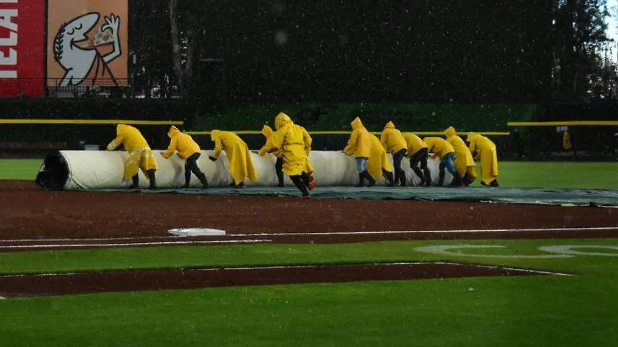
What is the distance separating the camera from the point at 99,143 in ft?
170

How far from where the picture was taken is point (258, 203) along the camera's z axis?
2400 cm

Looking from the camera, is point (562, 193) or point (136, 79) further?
point (136, 79)

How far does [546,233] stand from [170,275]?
6884 millimetres

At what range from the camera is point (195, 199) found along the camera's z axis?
81.3 feet

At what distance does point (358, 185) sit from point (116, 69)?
22.7 m

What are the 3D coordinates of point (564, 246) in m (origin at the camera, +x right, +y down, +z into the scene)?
(2.96, 0.84, 15.24)

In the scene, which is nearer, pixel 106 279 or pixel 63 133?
pixel 106 279

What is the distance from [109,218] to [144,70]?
52.7m

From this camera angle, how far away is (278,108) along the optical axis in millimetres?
53820

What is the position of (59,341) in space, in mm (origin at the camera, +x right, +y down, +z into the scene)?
(-1522, 1030, 8007)

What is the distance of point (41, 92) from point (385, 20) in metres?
14.1

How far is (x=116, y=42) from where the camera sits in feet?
170

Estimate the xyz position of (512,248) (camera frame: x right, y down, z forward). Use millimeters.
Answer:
(2304, 845, 14919)

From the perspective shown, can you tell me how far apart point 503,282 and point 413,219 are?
8.58 meters

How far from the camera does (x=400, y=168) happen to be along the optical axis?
32180 mm

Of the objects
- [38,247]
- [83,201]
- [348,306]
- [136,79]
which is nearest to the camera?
[348,306]

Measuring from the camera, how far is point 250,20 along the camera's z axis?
176 feet

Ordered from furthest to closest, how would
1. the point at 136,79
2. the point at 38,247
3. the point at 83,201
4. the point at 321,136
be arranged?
1. the point at 136,79
2. the point at 321,136
3. the point at 83,201
4. the point at 38,247

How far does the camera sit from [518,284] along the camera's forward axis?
1122cm

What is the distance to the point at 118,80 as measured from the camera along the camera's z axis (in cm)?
5183

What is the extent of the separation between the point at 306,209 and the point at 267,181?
8133 millimetres

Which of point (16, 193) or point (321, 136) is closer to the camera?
point (16, 193)
